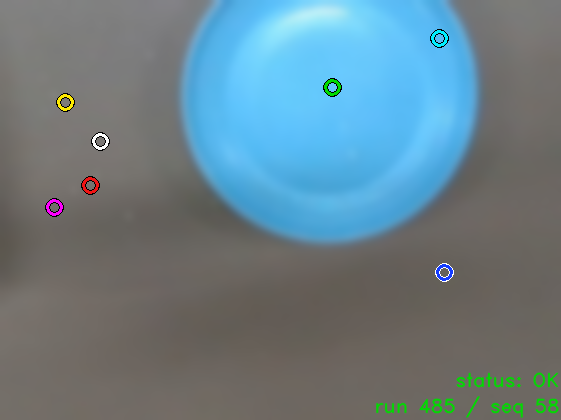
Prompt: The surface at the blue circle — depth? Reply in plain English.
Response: The camera is separated from the surface at the blue circle by 23.5in.

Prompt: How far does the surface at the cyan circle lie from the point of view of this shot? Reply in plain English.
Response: Relative to the camera, the surface at the cyan circle sits at a depth of 21.2in.

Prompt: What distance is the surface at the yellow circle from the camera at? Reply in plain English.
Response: The surface at the yellow circle lies at roughly 21.7in from the camera.

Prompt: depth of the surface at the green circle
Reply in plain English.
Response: The distance between the lens and the surface at the green circle is 21.8in.

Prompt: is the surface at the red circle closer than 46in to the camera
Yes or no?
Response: yes

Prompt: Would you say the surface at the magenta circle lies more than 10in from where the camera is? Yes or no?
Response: yes

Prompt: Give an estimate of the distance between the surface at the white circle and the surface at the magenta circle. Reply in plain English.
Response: In the real scene, the surface at the white circle and the surface at the magenta circle are separated by 2.3in, point to point.

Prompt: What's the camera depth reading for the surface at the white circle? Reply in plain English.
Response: The surface at the white circle is at a depth of 22.0in.

